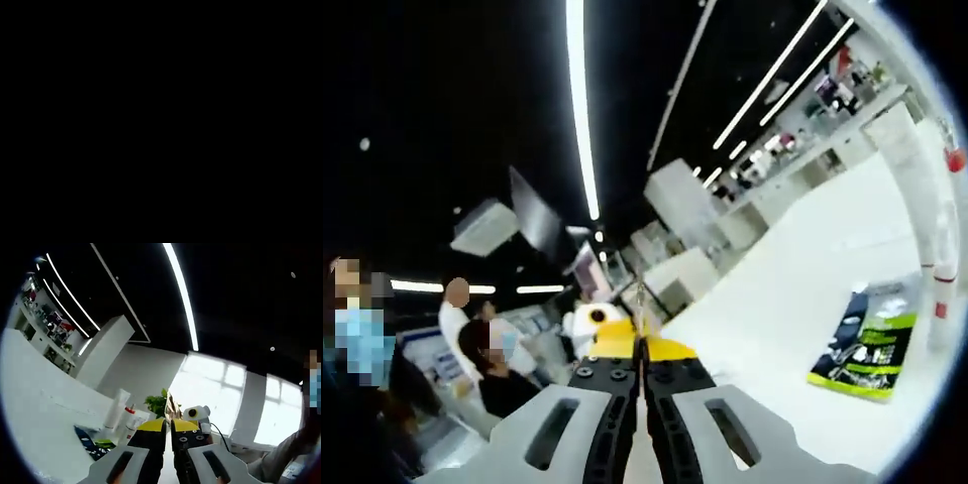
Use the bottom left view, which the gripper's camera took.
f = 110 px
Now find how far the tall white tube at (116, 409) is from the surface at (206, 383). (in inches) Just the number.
93.0
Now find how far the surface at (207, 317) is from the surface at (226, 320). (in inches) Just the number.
15.9
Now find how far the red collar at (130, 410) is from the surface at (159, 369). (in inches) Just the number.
100.5
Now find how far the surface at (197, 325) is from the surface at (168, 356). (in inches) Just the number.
49.3
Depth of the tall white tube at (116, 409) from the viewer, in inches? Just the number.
13.1
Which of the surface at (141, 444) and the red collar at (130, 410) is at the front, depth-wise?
surface at (141, 444)
